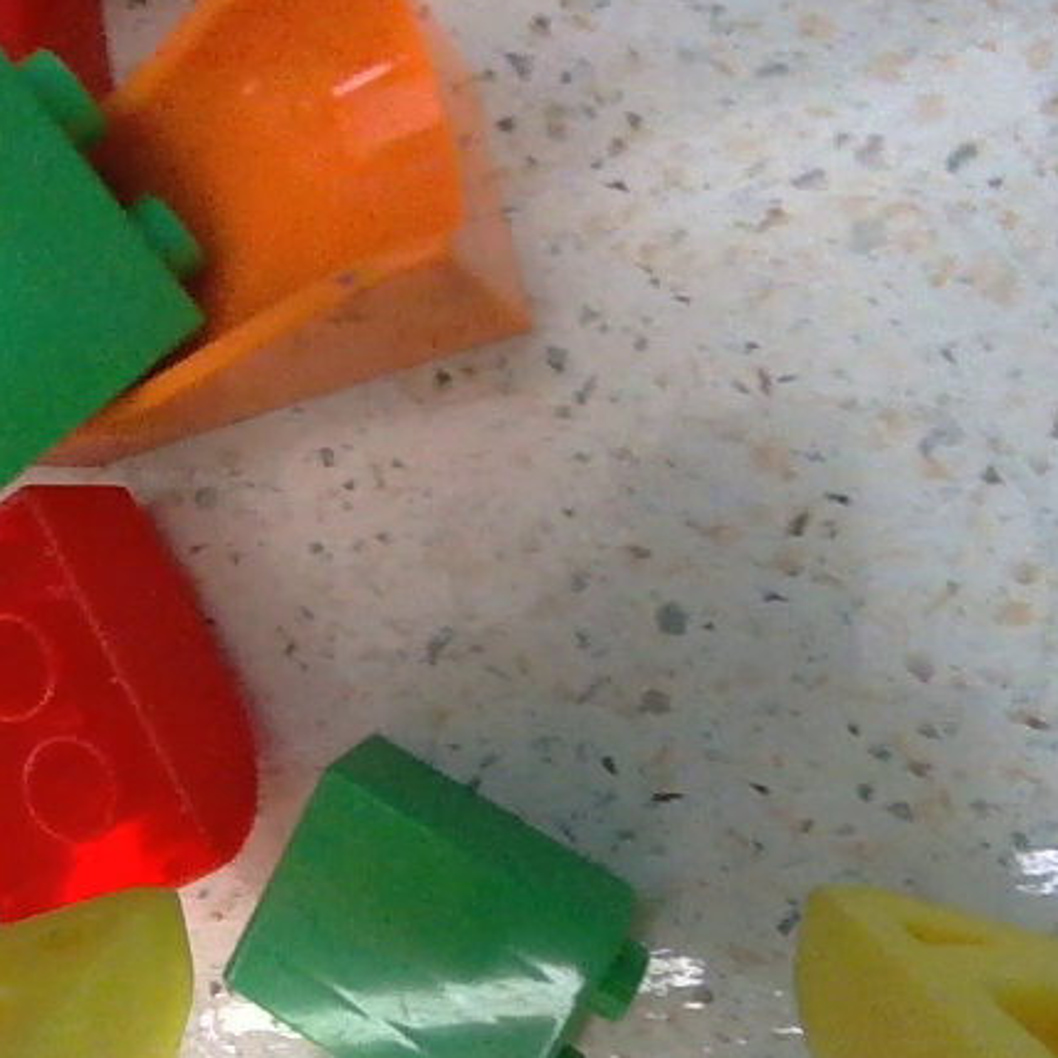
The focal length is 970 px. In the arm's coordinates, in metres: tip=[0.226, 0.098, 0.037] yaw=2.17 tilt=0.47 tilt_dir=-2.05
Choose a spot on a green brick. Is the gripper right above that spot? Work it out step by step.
Green brick: pixel (438, 943)
Going straight down, the gripper lands at: (519, 882)
Offset right in the picture ≈ -0.009 m
Offset up in the picture ≈ -0.008 m
Picture right, in the arm's axes = (cos(yaw), sin(yaw)) = (cos(2.17), sin(2.17)) = (-0.564, 0.826)
Picture up, in the arm's axes = (-sin(yaw), cos(yaw)) = (-0.826, -0.564)
Move = offset right × picture right + offset up × picture up = -0.009 × (-0.564, 0.826) + (-0.008) × (-0.826, -0.564) = (0.012, -0.003) m
Goal = tip + move = (0.226, 0.098) + (0.012, -0.003) = (0.238, 0.095) m
Length of the move = √(0.012² + (-0.003)²) = 0.012 m
Lined up (within 0.02 m)? 0.012 < 0.02, so yes
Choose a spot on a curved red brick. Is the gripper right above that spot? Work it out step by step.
Curved red brick: pixel (53, 700)
Going straight down, the gripper lands at: (519, 882)
Offset right in the picture ≈ -0.052 m
Offset up in the picture ≈ 0.020 m
Picture right, in the arm's axes = (cos(yaw), sin(yaw)) = (cos(2.17), sin(2.17)) = (-0.564, 0.826)
Picture up, in the arm's axes = (-sin(yaw), cos(yaw)) = (-0.826, -0.564)
Move = offset right × picture right + offset up × picture up = -0.052 × (-0.564, 0.826) + 0.020 × (-0.826, -0.564) = (0.013, -0.054) m
Goal = tip + move = (0.226, 0.098) + (0.013, -0.054) = (0.239, 0.044) m
Length of the move = √(0.013² + (-0.054)²) = 0.056 m
Lined up (within 0.02 m)? 0.056 ≥ 0.02, so no
